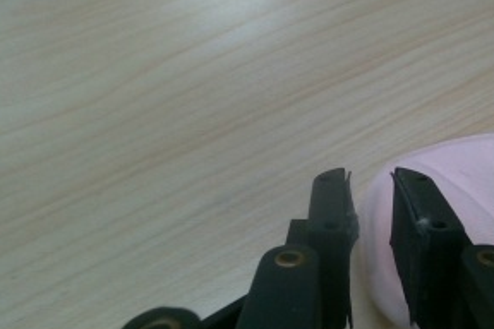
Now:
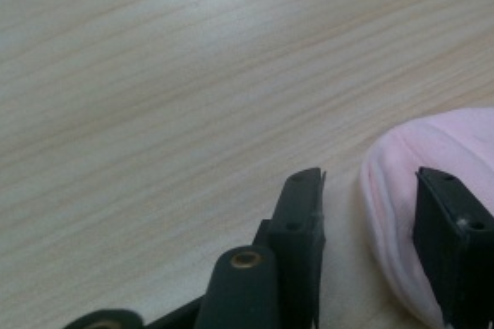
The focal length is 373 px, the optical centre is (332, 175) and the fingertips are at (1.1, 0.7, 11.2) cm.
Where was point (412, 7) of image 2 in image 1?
[435, 41]
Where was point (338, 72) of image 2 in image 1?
[371, 103]
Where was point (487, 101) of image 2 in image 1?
out of view
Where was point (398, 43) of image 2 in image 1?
[423, 75]
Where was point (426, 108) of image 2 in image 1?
[448, 134]
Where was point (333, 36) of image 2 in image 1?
[365, 71]
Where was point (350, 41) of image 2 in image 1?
[381, 75]
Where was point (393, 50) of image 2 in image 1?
[419, 82]
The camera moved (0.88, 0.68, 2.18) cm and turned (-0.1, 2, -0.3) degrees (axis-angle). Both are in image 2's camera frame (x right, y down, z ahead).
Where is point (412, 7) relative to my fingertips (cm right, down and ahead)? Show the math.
In image 1: (435, 41)
Lens distortion: small
With the camera's turn undone = (435, 41) rotated by (0.1, -2, 0.3) degrees = (422, 42)
Parallax in y = 42 - 7 = 35 px
Pixels from centre = 42 - 175 = -133 px
Depth = (focal length × move down - pixels from centre × move ahead) / parallax = (373 × 0.68 - (-133) × 2.18) / 35 = (253.64 - (-289.94)) / 35 = 543.58 / 35 = 15.5 cm
Right of the camera = (x - centre x) × depth / focal length = (412 - 332) × 15.5 / 373 = 3.3 cm
Down from the camera = (y - centre y) × depth / focal length = (7 - 175) × 15.5 / 373 = -7.0 cm
From the fingertips = (right, down, depth) - fingertips = (3.3, -7.0, 15.5) - (1.1, 0.7, 11.2) = (2.2, -7.7, 4.3) cm
Between the fingers? no
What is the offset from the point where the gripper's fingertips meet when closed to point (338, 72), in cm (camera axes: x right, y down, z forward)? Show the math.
In image 1: (371, 103)
Lens distortion: small
With the camera's turn undone = (371, 103) rotated by (0.1, -2, 0.3) degrees = (358, 103)
Parallax in y = 103 - 72 = 31 px
Pixels from centre = 103 - 175 = -72 px
Depth = (focal length × move down - pixels from centre × move ahead) / parallax = (373 × 0.68 - (-72) × 2.18) / 31 = (253.64 - (-156.96)) / 31 = 410.6 / 31 = 13.2 cm
Right of the camera = (x - centre x) × depth / focal length = (338 - 332) × 13.2 / 373 = 0.2 cm
Down from the camera = (y - centre y) × depth / focal length = (72 - 175) × 13.2 / 373 = -3.6 cm
From the fingertips = (right, down, depth) - fingertips = (0.2, -3.6, 13.2) - (1.1, 0.7, 11.2) = (-0.9, -4.3, 2.0) cm
Between the fingers? no
